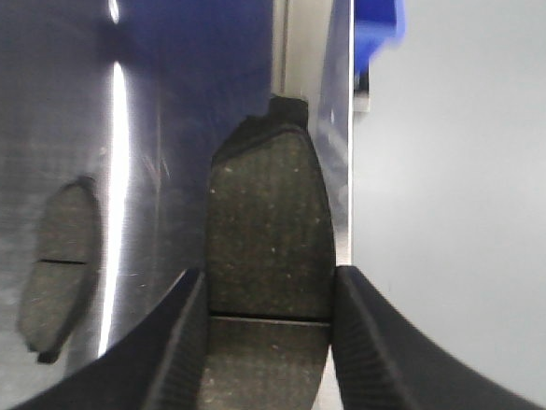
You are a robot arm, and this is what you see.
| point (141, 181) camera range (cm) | 31 |
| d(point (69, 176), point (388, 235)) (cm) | 89 |
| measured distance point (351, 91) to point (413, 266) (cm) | 82 |
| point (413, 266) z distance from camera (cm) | 107 |
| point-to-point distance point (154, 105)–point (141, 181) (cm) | 6 |
